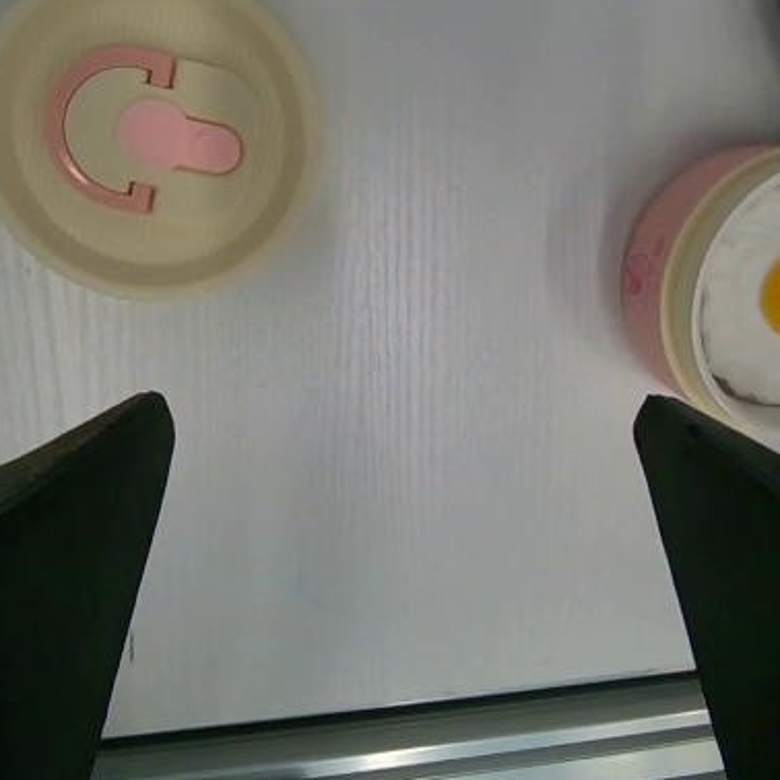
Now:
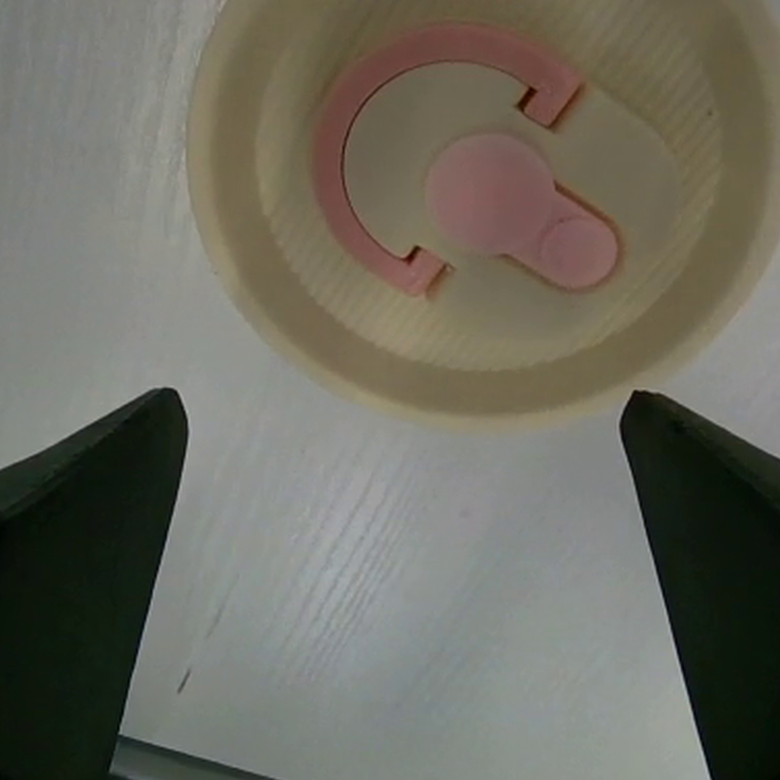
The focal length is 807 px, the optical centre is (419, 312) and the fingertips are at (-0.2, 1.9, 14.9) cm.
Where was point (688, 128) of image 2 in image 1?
[243, 65]
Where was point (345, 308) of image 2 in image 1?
[111, 241]
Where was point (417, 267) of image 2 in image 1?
[138, 195]
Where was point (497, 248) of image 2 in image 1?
[172, 164]
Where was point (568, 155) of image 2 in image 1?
[185, 98]
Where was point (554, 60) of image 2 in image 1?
[154, 53]
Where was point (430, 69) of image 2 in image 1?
[92, 79]
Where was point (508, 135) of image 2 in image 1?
[148, 98]
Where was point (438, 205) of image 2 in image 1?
[130, 152]
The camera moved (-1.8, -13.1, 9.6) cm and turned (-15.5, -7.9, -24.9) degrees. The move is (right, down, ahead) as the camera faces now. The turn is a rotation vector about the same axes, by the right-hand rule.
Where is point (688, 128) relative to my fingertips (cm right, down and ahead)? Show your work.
Match in image 1: (243, 65)
Lens distortion: small
With the camera's turn undone = (243, 65) rotated by (15.5, 7.9, 24.9) degrees = (523, -227)
Disparity in y = -227 − 128 = -355 px
Pixels from centre = -227 − 312 = -539 px
Depth = (focal length × move down − pixels from centre × move ahead) / disparity = (807 × (-13.1) − (-539) × 9.6) / (-355) = (-10571.7 − (-5174.4)) / (-355) = -5397.3 / (-355) = 15.2 cm
Right of the camera = (x − centre x) × depth / focal length = (688 − 419) × 15.2 / 807 = 5.1 cm
Down from the camera = (y − centre y) × depth / focal length = (128 − 312) × 15.2 / 807 = -3.5 cm
From the fingertips = (right, down, depth) − fingertips = (5.1, -3.5, 15.2) − (-0.2, 1.9, 14.9) = (5.3, -5.4, 0.3) cm
Would closing now pinch that exact spot? no
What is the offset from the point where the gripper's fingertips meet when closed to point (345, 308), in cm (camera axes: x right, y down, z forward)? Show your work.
Match in image 1: (111, 241)
Lens distortion: small
With the camera's turn undone = (111, 241) rotated by (15.5, 7.9, 24.9) degrees = (319, -84)
Disparity in y = -84 − 308 = -392 px
Pixels from centre = -84 − 312 = -396 px
Depth = (focal length × move down − pixels from centre × move ahead) / disparity = (807 × (-13.1) − (-396) × 9.6) / (-392) = (-10571.7 − (-3801.6)) / (-392) = -6770.1 / (-392) = 17.3 cm
Right of the camera = (x − centre x) × depth / focal length = (345 − 419) × 17.3 / 807 = -1.6 cm
Down from the camera = (y − centre y) × depth / focal length = (308 − 312) × 17.3 / 807 = -0.1 cm
From the fingertips = (right, down, depth) − fingertips = (-1.6, -0.1, 17.3) − (-0.2, 1.9, 14.9) = (-1.4, -2.0, 2.4) cm
Would closing now pinch that exact spot? no
